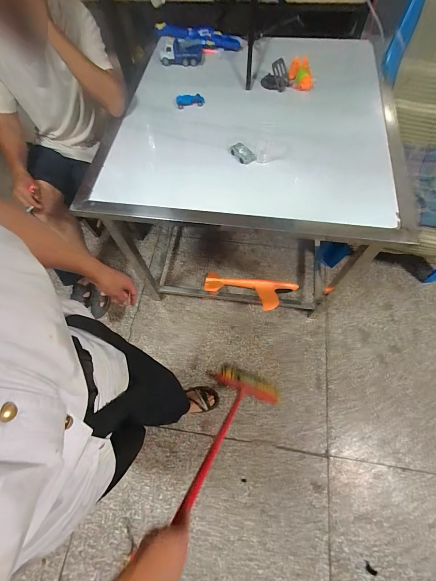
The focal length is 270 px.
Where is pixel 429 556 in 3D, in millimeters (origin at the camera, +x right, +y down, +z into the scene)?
(719, 905, 917)

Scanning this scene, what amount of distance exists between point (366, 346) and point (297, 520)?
0.735m

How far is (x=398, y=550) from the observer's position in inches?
36.42

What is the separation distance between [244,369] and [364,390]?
1.684 feet

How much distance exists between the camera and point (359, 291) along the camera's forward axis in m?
1.316

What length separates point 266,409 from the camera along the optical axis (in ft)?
3.649

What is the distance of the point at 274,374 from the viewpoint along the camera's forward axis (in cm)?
116.9

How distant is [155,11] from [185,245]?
3.179ft

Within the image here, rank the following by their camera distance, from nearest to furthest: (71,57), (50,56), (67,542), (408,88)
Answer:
(71,57), (50,56), (67,542), (408,88)

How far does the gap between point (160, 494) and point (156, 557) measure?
0.786 meters

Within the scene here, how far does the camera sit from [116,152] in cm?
92.7

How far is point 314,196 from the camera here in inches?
34.71

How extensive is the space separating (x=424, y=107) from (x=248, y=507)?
172.0 centimetres

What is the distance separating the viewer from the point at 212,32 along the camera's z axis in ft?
2.972

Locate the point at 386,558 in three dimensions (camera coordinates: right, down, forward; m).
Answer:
(0.575, 0.913, 0.919)

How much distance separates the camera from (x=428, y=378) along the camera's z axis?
1152 millimetres

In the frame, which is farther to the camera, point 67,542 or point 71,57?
point 67,542

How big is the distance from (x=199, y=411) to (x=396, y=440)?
78.6cm

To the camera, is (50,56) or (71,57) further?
(50,56)

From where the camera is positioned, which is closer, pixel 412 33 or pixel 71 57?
pixel 71 57

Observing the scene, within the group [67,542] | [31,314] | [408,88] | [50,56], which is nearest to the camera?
[31,314]

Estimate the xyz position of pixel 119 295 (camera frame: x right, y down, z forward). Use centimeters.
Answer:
(-20.6, 1.1, 56.2)

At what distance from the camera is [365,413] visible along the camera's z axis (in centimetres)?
110.9
